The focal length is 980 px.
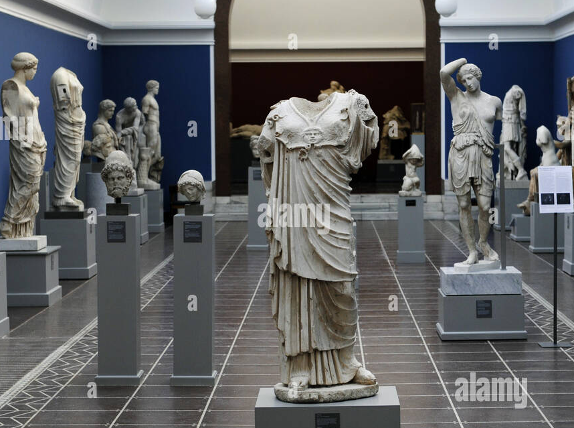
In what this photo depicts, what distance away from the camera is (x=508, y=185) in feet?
66.1

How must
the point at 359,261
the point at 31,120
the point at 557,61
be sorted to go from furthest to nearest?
the point at 557,61, the point at 359,261, the point at 31,120

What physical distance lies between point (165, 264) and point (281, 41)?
18.4 metres

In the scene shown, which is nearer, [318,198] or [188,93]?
[318,198]

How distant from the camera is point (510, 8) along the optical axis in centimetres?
2319

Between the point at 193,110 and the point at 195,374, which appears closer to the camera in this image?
the point at 195,374

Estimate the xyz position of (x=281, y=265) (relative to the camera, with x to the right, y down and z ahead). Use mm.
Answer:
(-31, 318, 6016)

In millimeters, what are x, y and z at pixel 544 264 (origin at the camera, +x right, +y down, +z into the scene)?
(4037, 788, 15267)

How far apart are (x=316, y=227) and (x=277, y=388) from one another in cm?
109

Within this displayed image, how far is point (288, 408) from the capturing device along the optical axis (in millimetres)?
6048

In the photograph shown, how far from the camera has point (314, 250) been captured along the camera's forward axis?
19.6 feet

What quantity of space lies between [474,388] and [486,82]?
16251mm

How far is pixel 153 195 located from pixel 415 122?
1063cm

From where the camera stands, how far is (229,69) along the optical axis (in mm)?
23612

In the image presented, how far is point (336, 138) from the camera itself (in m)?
5.92

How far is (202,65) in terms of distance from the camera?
929 inches

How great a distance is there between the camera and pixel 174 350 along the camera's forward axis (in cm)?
846

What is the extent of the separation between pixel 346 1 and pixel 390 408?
27.4 metres

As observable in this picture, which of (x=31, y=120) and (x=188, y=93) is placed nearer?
(x=31, y=120)

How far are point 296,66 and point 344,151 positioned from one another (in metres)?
27.4

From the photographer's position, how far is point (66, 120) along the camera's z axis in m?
14.6

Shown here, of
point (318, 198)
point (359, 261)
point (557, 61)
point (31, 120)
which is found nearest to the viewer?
point (318, 198)

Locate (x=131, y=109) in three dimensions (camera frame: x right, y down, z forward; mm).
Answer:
(-3225, -2161, 20343)
